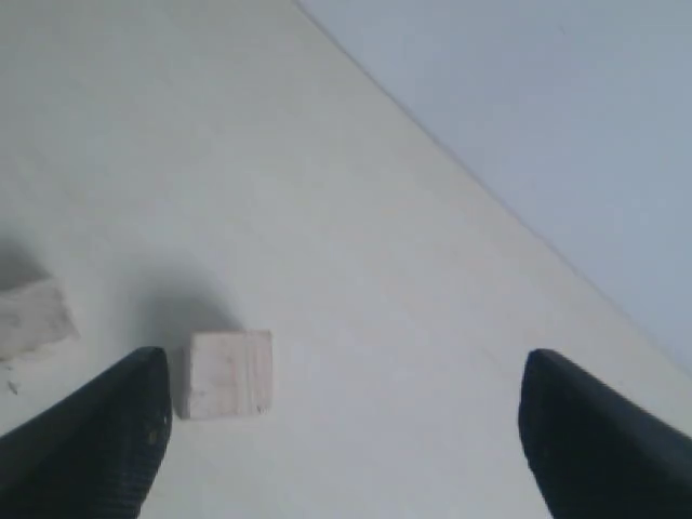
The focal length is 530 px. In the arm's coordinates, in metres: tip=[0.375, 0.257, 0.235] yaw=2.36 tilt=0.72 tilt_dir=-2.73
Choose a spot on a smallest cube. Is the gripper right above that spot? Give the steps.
Smallest cube: at (32, 316)
Spot straight below the gripper: (221, 394)
Gap right in the picture ≈ -0.107 m
Gap up in the picture ≈ 0.041 m
Picture right, in the arm's axes = (cos(yaw), sin(yaw)) = (cos(2.36), sin(2.36)) = (-0.710, 0.704)
Picture up, in the arm's axes = (-sin(yaw), cos(yaw)) = (-0.704, -0.710)
Move = gap right × picture right + gap up × picture up = -0.107 × (-0.710, 0.704) + 0.041 × (-0.704, -0.710) = (0.047, -0.104) m
Target = tip + move = (0.375, 0.257) + (0.047, -0.104) = (0.422, 0.153) m
Length of the move = √(0.047² + (-0.104)²) = 0.114 m
Lined up (within 0.02 m)? 0.114 ≥ 0.02, so no
